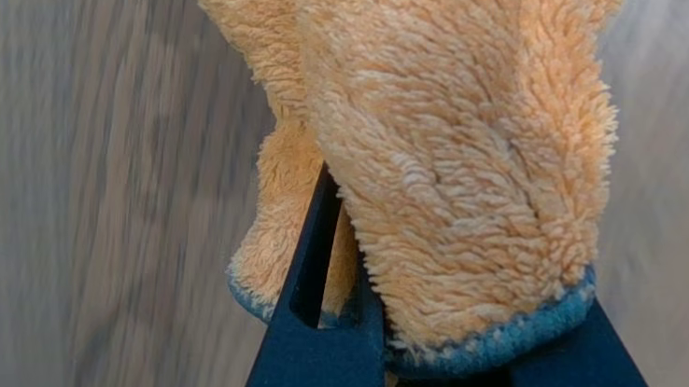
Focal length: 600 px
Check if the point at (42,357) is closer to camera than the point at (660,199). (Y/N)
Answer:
N
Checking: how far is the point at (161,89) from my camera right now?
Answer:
20.4 centimetres
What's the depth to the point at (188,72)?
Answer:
20.0 centimetres
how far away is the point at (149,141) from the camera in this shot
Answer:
21.4 centimetres
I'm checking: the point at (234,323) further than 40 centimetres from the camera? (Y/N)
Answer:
N
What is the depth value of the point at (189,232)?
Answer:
23.4 centimetres
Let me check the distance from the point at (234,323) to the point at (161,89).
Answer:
10.6 centimetres
